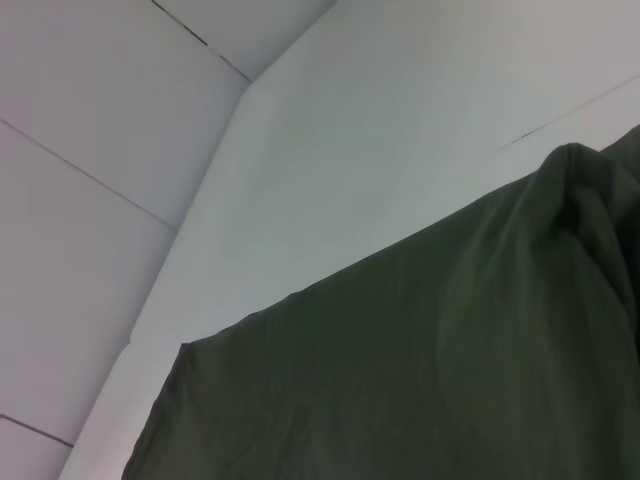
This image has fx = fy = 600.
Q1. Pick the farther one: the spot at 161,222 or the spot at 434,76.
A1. The spot at 161,222 lies farther out.

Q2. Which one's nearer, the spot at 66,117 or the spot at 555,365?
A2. The spot at 555,365 is closest.

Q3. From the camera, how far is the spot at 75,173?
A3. I'd say 39.1 inches.

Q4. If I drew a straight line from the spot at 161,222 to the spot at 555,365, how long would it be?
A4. I get 34.8 inches.

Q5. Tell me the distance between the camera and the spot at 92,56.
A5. I'd say 42.4 inches.

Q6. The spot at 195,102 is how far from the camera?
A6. The spot at 195,102 sits about 46.6 inches away.

